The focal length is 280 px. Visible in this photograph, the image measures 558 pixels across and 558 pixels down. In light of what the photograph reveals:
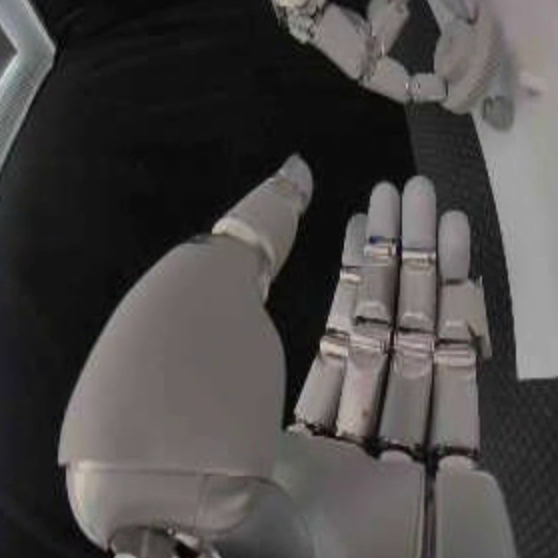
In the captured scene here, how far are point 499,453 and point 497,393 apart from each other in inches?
1.60

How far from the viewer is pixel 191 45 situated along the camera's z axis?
1029 millimetres

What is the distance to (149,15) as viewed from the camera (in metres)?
1.089

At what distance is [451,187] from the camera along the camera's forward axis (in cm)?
25.6

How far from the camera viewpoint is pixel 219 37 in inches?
40.58

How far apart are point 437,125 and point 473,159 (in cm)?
9.0

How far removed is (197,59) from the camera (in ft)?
3.302

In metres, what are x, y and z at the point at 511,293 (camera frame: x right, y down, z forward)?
(0.177, 0.009, 0.163)

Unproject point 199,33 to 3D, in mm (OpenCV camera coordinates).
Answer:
(-377, -922, 1043)

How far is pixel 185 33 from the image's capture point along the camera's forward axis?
1048 millimetres

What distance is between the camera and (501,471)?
15.4 cm

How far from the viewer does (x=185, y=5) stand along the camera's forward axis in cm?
109.1

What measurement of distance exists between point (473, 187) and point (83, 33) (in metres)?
1.896

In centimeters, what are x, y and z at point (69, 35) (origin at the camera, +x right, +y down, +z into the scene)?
(-122.8, -113.5, 104.9)

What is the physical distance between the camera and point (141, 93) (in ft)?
3.210
